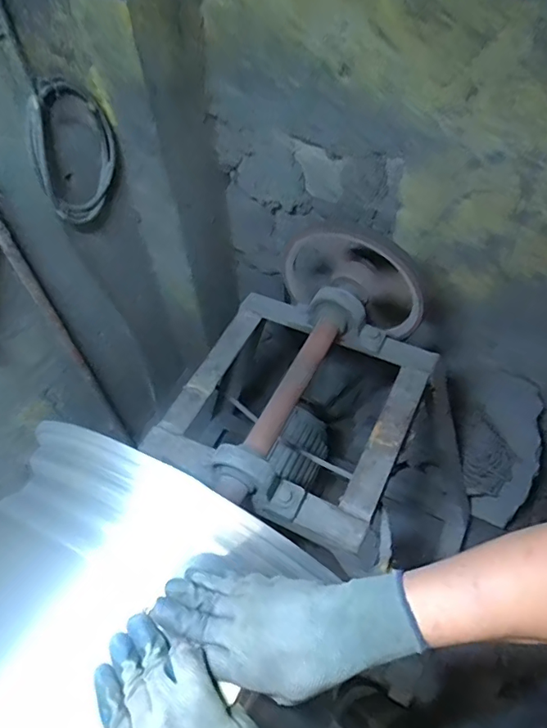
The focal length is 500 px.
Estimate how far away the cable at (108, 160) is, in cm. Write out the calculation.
Opposite edges: (67, 81), (75, 226)
Physical size ≈ 24.1 cm
Size in pixels = sqrt((75 - 67)^2 + (226 - 81)^2) = 145 px
Distance from the camera = focal length * physical size / size in pixels = 500 * 24.1 / 145 = 83.1 cm
